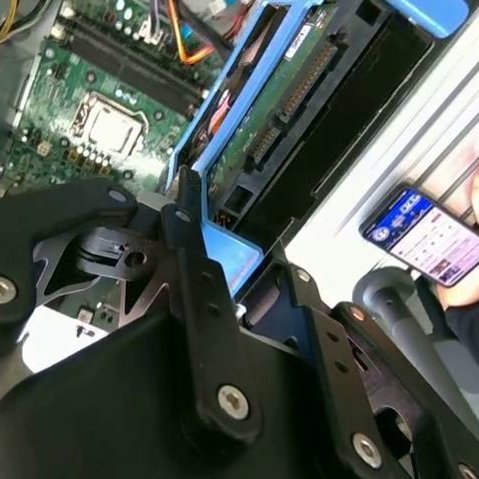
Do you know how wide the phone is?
7.8 centimeters.
